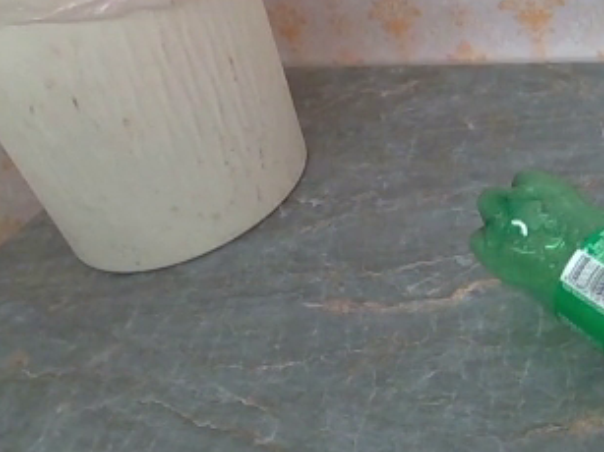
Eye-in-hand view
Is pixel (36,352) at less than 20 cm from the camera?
no

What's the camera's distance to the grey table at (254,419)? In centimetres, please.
I'd estimate 43.3 cm.

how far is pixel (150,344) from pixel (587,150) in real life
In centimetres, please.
Somewhere around 32.2 cm.

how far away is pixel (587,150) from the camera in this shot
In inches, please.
Depth: 21.0 in.

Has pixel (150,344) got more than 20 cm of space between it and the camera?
yes

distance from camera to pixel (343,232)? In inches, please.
About 21.5 in from the camera.

